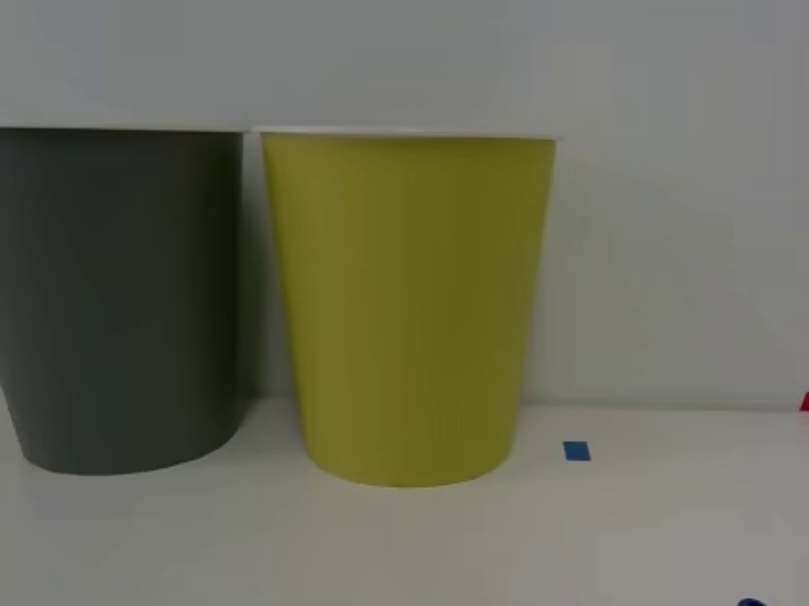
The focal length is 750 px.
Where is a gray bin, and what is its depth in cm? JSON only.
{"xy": [119, 299], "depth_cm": 47.3}
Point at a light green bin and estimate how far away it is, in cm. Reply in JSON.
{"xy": [406, 306], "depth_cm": 45.9}
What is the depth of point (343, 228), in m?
0.441
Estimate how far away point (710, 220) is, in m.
0.626
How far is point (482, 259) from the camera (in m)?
0.456
